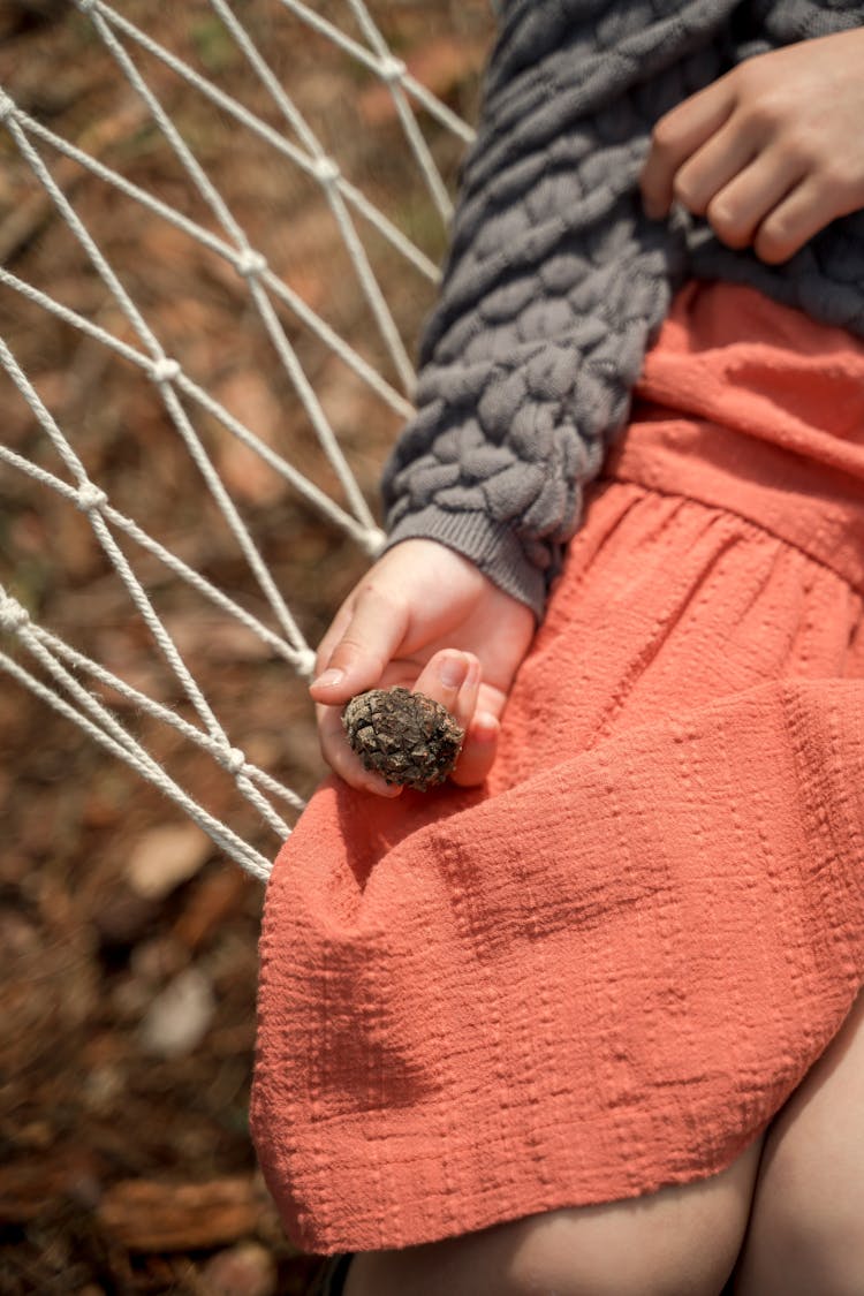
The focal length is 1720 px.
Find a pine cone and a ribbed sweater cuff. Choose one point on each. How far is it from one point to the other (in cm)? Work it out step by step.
Pine cone: pixel (403, 736), depth ~ 70.8 cm
Ribbed sweater cuff: pixel (478, 550), depth ~ 77.6 cm
Difference across the image ~ 8.7 cm
Depth difference = 77.6 - 70.8 = 6.8 cm
Total distance = sqrt(difference across the image**2 + depth difference**2) = sqrt(8.7**2 + 6.8**2) = 11.0 cm
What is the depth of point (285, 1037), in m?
0.702
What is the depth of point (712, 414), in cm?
78.6
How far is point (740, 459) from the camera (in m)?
0.788
